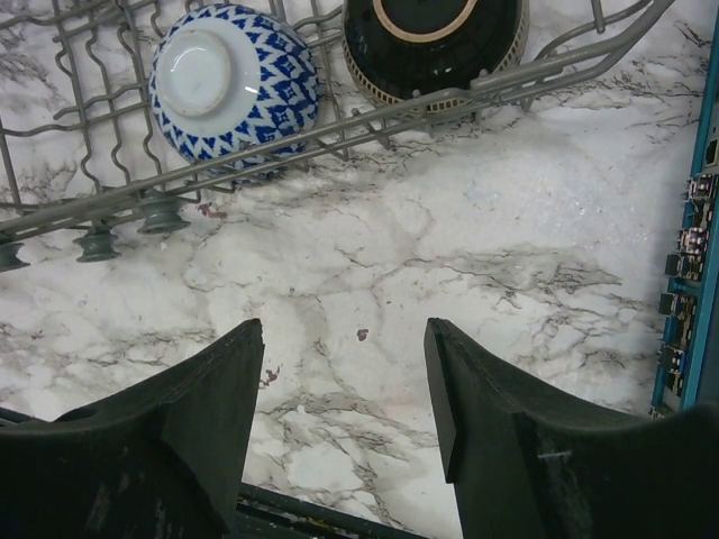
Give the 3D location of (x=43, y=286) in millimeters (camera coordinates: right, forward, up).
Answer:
(-276, 375, -12)

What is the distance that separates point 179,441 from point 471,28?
0.216 meters

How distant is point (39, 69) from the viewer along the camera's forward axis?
1.164 feet

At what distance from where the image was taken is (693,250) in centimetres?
23.7

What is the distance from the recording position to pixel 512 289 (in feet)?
0.951

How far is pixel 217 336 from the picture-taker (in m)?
0.342

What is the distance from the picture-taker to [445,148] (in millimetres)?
291

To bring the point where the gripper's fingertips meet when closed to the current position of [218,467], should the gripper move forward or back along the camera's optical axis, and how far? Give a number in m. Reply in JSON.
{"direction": "back", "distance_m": 0.044}

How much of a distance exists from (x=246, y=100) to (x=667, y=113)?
0.251 m

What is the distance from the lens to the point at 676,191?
263 mm

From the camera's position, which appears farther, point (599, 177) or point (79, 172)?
point (79, 172)

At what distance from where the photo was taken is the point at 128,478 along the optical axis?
0.218 feet

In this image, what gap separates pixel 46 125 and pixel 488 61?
0.349 meters

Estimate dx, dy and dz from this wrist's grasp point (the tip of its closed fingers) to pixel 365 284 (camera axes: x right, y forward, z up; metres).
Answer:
(0.008, 0.163, 0.011)

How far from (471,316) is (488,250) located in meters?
0.045

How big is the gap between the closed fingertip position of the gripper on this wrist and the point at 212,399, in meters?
0.056

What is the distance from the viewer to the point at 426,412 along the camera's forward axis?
1.020 ft

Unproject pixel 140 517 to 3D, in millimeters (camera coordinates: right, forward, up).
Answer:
(-36, 71, -40)

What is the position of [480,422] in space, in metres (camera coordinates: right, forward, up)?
(0.024, 0.089, -0.030)

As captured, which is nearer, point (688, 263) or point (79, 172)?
point (688, 263)

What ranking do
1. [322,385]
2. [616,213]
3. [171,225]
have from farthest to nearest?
[322,385] > [171,225] > [616,213]

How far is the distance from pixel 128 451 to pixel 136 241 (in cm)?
32.3

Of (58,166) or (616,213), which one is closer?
(616,213)

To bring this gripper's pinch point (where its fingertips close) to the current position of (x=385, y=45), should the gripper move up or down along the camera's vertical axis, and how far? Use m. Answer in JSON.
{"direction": "up", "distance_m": 0.138}

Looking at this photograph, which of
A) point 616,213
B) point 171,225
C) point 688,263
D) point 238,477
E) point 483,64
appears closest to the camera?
point 238,477

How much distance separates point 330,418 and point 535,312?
0.164 metres

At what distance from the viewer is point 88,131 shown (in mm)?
350
